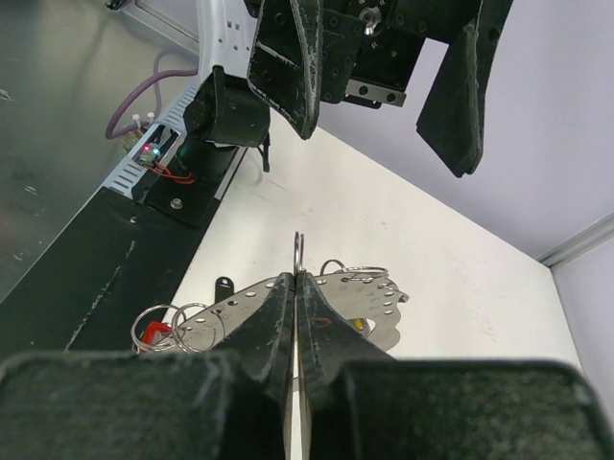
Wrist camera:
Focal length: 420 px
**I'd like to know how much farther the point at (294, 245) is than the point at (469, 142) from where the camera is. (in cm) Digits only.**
35.4

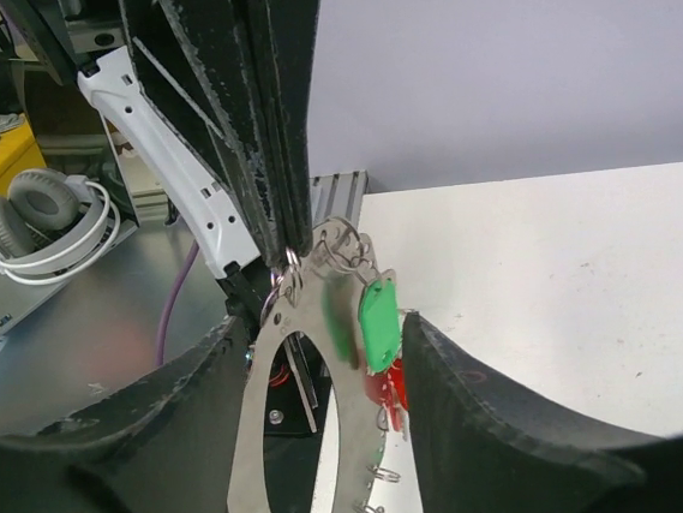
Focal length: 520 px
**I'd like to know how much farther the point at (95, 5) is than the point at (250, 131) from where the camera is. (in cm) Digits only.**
2.2

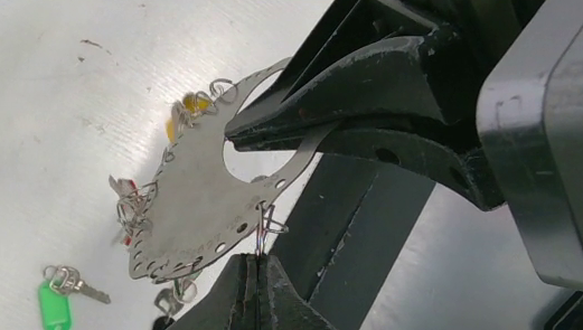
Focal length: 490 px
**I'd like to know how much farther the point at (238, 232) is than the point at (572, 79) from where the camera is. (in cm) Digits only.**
8.8

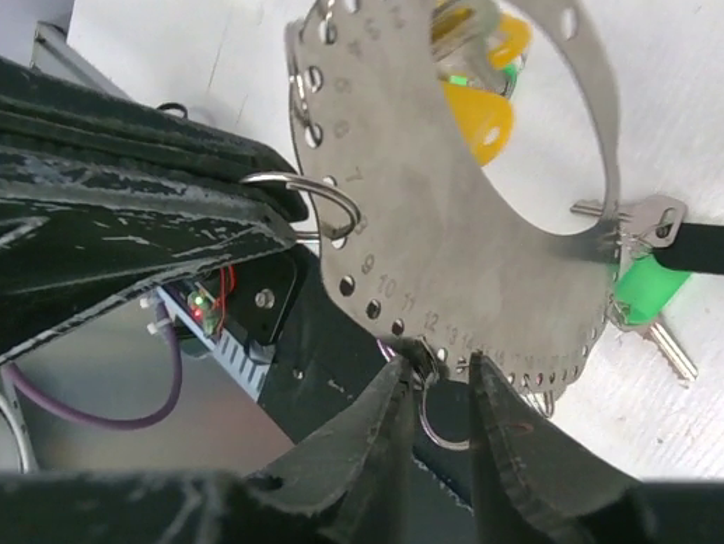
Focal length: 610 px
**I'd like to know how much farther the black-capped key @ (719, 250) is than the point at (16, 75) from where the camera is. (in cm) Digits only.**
14.3

